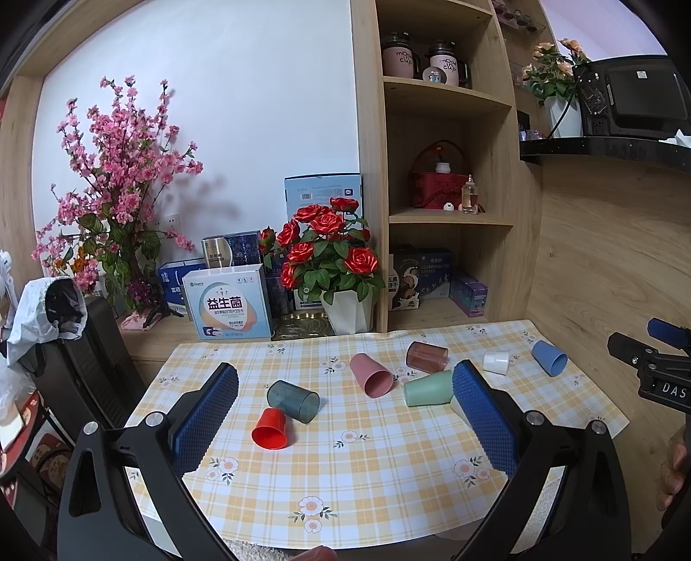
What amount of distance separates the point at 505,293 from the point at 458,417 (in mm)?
494

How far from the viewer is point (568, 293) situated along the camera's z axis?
59.1cm

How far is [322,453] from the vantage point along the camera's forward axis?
425 millimetres

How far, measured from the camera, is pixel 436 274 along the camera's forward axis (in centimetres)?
104.1

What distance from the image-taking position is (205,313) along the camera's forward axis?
2.668 ft

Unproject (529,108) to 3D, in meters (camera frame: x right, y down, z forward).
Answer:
(0.853, -0.819, 0.789)

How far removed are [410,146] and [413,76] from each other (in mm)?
288

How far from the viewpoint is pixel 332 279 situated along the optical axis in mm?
683

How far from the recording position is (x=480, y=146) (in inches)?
30.84

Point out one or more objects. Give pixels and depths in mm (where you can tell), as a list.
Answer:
- brown cup (426, 356): 608 mm
- pink cup (372, 374)
- pink blossom plant (125, 173)
- white cup (496, 361): 570 mm
- red cup (270, 427): 458 mm
- black suitcase (87, 367)

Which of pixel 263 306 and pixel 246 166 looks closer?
pixel 263 306

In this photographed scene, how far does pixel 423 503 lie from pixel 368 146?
0.891m

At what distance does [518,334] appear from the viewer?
2.426ft

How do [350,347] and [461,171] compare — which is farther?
[461,171]

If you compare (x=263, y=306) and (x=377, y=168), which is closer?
(x=377, y=168)

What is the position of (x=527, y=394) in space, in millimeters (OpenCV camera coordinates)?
(448, 262, 495)

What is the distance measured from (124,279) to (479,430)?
1235 mm

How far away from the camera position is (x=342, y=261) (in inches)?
26.01
